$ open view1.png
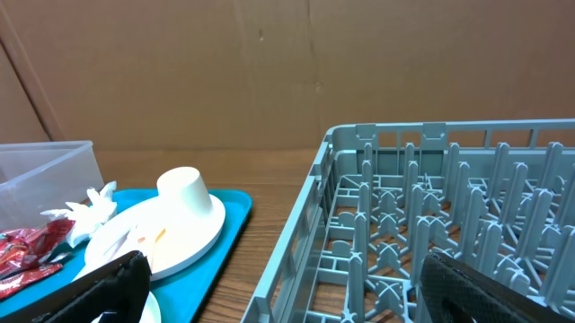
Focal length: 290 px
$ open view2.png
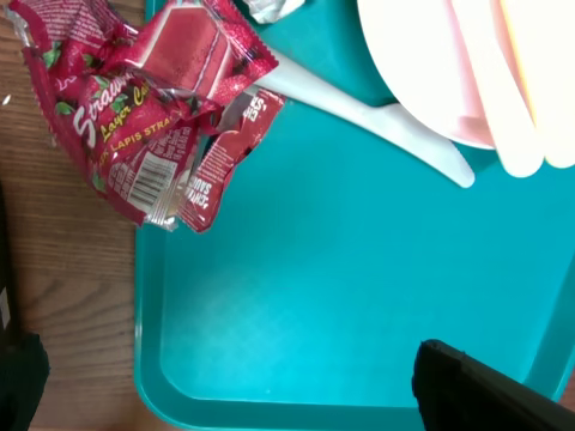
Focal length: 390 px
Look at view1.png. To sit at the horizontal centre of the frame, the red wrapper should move right.
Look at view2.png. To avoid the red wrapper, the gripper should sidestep right.
